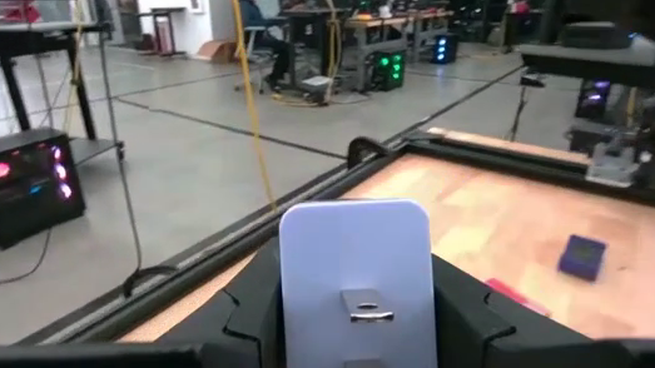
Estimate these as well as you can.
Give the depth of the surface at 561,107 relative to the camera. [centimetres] 412.8 centimetres
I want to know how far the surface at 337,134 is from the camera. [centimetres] 361.5 centimetres
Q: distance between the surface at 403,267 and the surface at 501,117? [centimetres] 442.0 centimetres
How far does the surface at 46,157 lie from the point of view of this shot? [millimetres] 2070 millimetres
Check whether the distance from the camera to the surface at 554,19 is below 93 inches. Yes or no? Yes
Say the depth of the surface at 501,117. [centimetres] 410.1 centimetres
